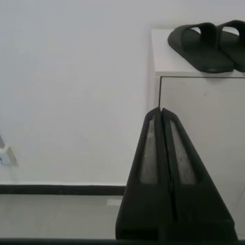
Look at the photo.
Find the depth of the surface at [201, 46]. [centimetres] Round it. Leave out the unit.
39
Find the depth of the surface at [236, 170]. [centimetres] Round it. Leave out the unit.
47
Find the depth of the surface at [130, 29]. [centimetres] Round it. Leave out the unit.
56
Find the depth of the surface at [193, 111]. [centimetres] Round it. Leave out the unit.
38
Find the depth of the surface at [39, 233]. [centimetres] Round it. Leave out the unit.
86
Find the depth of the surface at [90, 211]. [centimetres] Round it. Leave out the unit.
91
